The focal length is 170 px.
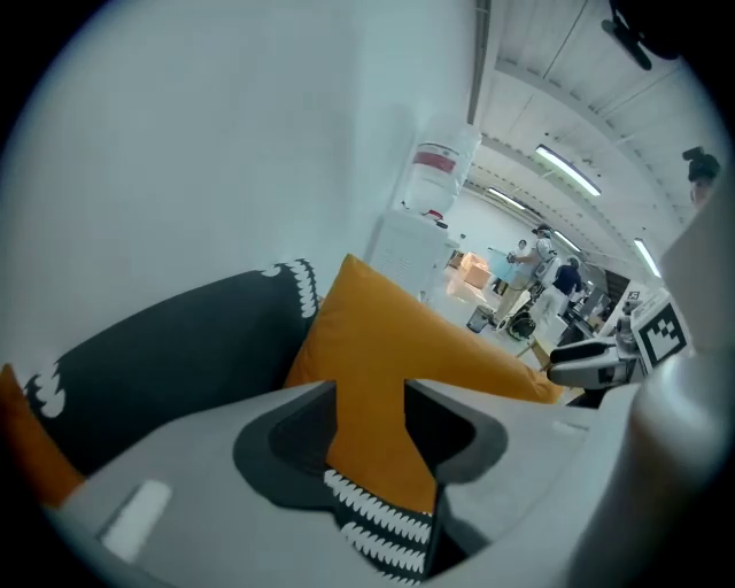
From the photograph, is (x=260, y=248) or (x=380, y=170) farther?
(x=380, y=170)

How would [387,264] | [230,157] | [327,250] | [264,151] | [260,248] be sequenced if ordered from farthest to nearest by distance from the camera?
[387,264]
[327,250]
[260,248]
[264,151]
[230,157]

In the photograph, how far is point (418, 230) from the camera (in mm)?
696

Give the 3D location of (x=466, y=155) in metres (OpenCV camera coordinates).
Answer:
(0.397, -0.562, 0.533)

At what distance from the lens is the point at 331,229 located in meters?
0.434

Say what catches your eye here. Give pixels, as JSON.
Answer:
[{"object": "orange cushion", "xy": [391, 345]}]

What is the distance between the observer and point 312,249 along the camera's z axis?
1.325 ft

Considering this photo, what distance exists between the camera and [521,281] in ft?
5.451

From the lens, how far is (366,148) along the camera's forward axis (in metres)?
0.376

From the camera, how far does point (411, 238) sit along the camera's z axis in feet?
2.349

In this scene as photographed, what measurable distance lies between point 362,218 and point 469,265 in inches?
138.14

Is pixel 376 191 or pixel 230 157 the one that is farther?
pixel 376 191

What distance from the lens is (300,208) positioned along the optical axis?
0.990ft

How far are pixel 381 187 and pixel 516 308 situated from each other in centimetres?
246.0

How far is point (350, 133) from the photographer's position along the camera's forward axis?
0.298 metres

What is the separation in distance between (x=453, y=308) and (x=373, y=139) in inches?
95.26

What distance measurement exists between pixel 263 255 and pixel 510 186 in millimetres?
5388

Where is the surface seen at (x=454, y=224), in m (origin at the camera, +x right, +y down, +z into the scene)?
(2.383, -1.947, 4.357)
